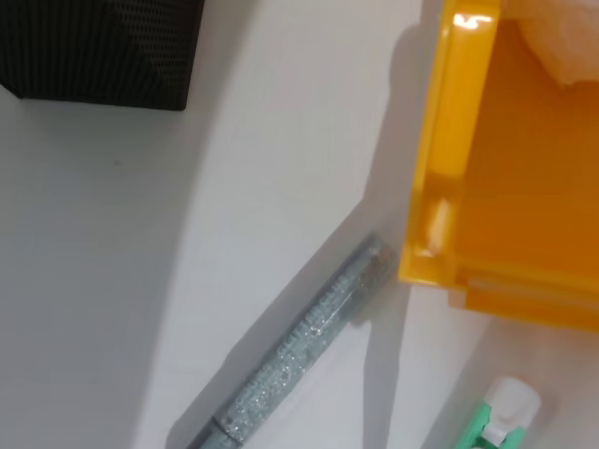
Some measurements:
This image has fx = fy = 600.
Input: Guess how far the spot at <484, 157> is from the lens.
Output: roughly 8.6 in
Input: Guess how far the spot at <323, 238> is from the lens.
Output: roughly 8.6 in
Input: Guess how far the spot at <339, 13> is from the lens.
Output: roughly 9.5 in
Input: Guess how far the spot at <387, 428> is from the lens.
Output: roughly 7.9 in
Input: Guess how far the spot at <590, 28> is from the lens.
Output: roughly 7.4 in
